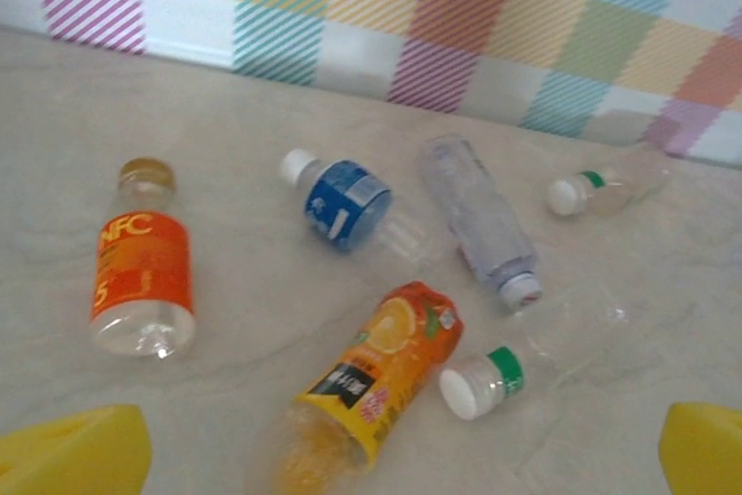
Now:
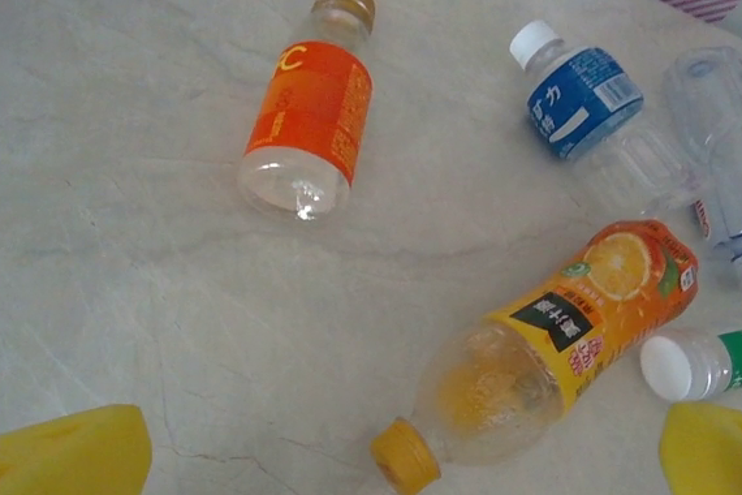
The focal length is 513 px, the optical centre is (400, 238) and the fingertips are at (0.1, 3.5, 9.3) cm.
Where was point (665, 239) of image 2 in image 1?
[423, 293]
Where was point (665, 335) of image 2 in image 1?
[450, 367]
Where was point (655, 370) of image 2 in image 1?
[452, 398]
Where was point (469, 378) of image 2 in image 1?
[280, 455]
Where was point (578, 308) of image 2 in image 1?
[361, 369]
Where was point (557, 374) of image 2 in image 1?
[352, 427]
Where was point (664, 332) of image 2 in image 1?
[450, 365]
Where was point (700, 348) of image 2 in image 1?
[475, 370]
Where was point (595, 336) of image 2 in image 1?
[380, 387]
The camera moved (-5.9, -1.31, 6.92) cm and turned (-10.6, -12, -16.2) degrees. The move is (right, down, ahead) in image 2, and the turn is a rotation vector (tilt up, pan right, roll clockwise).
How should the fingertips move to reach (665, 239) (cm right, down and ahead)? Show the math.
Match in image 1: (423, 293)
Lens distortion: small
Without the rotation = (423, 293) rotated by (10.6, 12, 16.2) degrees = (528, 219)
Parallax in x = 528 - 665 = -137 px
Pixels from centre = 528 - 400 = 128 px
Depth = (focal length · move right - pixels from centre · move ahead) / parallax = (513 · (-5.9) - 128 · 6.92) / (-137) = (-3026.7 - 885.76) / (-137) = -3912.46 / (-137) = 28.6 cm
Right of the camera ≈ 15.0 cm
Down from the camera ≈ 0.0 cm
Offset = (right, down, depth) - fingertips = (15.0, 0.0, 28.6) - (0.1, 3.5, 9.3) = (14.9, -3.5, 19.3) cm
Between the fingers? no
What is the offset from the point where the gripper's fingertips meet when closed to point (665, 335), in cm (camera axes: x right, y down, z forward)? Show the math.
Match in image 1: (450, 367)
Lens distortion: small
Without the rotation = (450, 367) rotated by (10.6, 12, 16.2) degrees = (532, 297)
Parallax in x = 532 - 665 = -133 px
Pixels from centre = 532 - 400 = 132 px
Depth = (focal length · move right - pixels from centre · move ahead) / parallax = (513 · (-5.9) - 132 · 6.92) / (-133) = (-3026.7 - 913.44) / (-133) = -3940.14 / (-133) = 29.6 cm
Right of the camera ≈ 15.5 cm
Down from the camera ≈ 5.6 cm
Offset = (right, down, depth) - fingertips = (15.5, 5.6, 29.6) - (0.1, 3.5, 9.3) = (15.4, 2.1, 20.3) cm
Between the fingers? no
